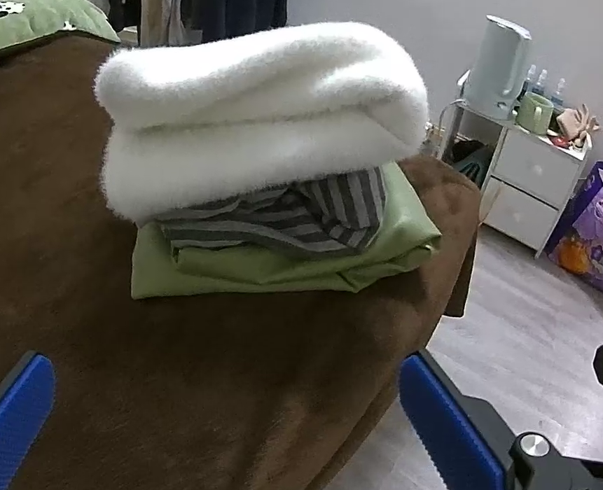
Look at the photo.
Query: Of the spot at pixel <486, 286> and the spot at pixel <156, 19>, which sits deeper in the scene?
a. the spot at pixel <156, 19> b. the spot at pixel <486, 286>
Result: a. the spot at pixel <156, 19>
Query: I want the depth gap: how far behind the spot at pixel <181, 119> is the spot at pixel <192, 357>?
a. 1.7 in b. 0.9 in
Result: a. 1.7 in
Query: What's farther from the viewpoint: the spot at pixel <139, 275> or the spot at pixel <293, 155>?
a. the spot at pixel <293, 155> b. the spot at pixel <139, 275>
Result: b. the spot at pixel <139, 275>
